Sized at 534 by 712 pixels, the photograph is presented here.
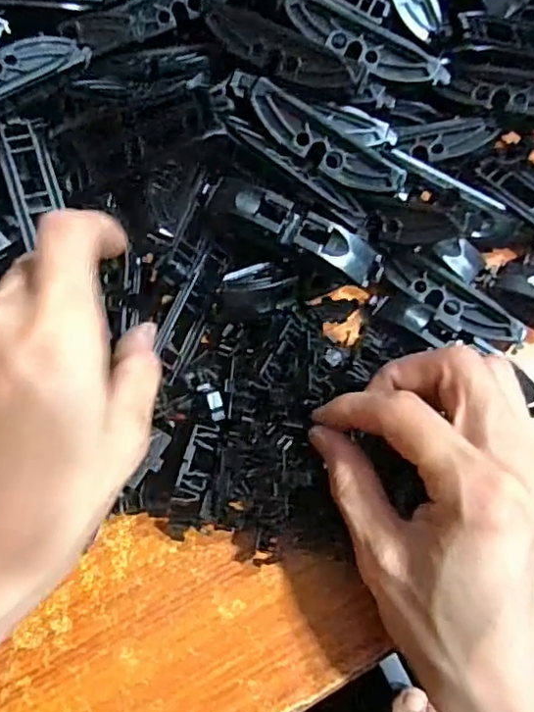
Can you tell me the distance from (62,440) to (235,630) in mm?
115

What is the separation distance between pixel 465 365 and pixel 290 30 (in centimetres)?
16.7

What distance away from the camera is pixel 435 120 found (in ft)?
0.962

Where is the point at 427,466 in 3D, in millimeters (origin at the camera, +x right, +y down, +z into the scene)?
(49, 34, 192)

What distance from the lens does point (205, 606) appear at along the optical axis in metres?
0.237

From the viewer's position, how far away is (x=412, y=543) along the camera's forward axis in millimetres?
196

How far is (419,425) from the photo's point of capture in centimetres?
20.0

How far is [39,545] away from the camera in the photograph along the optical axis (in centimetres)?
16.1

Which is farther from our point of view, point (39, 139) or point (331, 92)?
point (331, 92)

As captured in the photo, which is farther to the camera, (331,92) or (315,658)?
(331,92)

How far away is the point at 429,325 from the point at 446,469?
0.298ft

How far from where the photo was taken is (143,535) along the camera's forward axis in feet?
0.808

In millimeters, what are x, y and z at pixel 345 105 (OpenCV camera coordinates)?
(35, -114, 271)

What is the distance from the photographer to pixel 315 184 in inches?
10.18

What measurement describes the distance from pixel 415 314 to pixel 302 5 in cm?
14.7

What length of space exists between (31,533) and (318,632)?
12.7 centimetres

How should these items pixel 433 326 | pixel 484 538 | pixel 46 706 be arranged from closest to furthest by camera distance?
1. pixel 484 538
2. pixel 46 706
3. pixel 433 326

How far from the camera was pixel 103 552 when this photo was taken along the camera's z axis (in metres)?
0.243

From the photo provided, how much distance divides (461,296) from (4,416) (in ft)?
0.644

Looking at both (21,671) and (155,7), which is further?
(155,7)

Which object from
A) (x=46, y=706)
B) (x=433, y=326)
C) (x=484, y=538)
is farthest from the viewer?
(x=433, y=326)

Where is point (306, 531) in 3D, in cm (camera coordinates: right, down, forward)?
(1.5, 7.0, 24.9)

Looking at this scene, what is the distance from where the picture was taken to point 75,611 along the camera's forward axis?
0.235 metres
